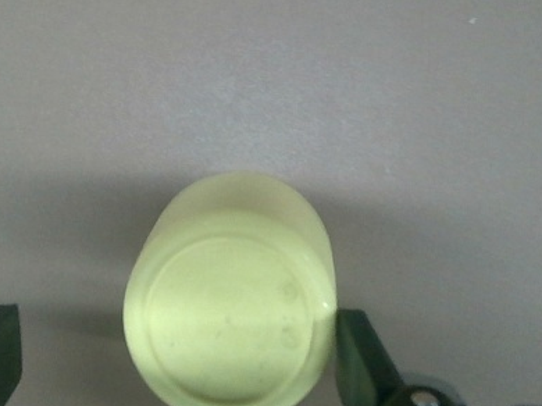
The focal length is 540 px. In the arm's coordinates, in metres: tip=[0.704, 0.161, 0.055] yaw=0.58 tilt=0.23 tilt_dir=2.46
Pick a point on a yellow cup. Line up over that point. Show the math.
Yellow cup: pixel (235, 314)
Where the gripper would land: (183, 323)
Offset right in the image ≈ 0.017 m
Offset up in the image ≈ 0.009 m
Image right, in the arm's axes = (cos(yaw), sin(yaw)) = (cos(0.58), sin(0.58)) = (0.836, 0.548)
Image up, in the arm's axes = (-sin(yaw), cos(yaw)) = (-0.548, 0.836)
Move = offset right · image right + offset up · image up = 0.017 · (0.836, 0.548) + 0.009 · (-0.548, 0.836) = (0.009, 0.017) m
Goal = tip + move = (0.704, 0.161) + (0.009, 0.017) = (0.713, 0.178) m
Distance to move = √(0.009² + 0.017²) = 0.019 m
Lined up before moving (within 0.02 m)? 0.019 < 0.02, so yes
